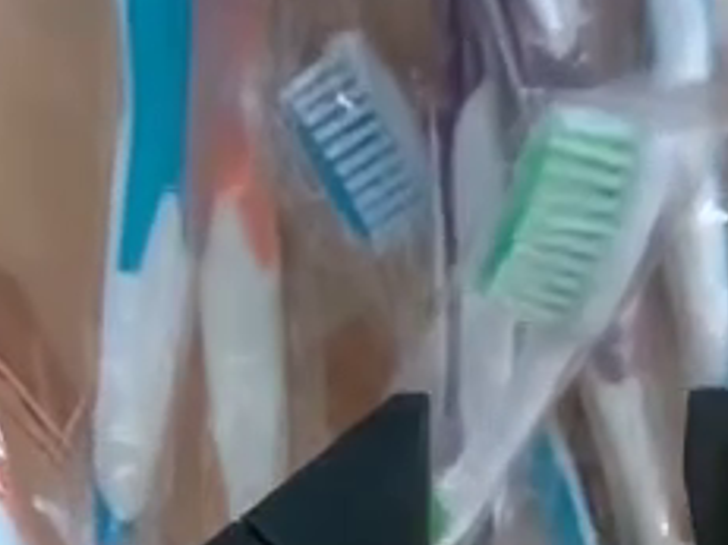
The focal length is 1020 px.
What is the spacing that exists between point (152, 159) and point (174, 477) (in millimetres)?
56

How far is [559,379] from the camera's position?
12.8 cm

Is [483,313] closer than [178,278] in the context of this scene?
Yes

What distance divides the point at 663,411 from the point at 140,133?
0.271ft

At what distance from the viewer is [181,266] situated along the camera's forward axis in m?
0.156

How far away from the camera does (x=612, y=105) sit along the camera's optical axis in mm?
112

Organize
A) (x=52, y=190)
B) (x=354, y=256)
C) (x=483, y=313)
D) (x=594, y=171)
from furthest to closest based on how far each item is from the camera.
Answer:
(x=52, y=190)
(x=354, y=256)
(x=483, y=313)
(x=594, y=171)

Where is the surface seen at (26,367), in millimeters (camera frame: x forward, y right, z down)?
(185, -58, 16)

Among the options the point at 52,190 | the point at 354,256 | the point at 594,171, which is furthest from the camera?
the point at 52,190

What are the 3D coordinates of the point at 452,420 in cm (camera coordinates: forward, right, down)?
(14.0, 1.2, 2.0)

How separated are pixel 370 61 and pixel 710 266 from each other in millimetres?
53

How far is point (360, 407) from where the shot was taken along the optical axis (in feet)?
0.553

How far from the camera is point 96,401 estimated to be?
183 mm

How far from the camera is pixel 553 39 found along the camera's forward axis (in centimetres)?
11.6

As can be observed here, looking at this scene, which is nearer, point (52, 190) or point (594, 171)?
point (594, 171)

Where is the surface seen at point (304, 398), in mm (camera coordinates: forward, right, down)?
(166, -9, 20)

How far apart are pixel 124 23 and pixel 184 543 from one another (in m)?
0.089

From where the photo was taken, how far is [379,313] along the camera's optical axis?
0.158 metres

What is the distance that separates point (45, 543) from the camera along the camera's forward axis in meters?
0.192

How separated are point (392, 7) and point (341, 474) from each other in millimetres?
74

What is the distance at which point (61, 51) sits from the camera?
164mm

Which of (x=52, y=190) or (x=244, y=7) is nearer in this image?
(x=244, y=7)

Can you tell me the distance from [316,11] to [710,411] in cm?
7.5
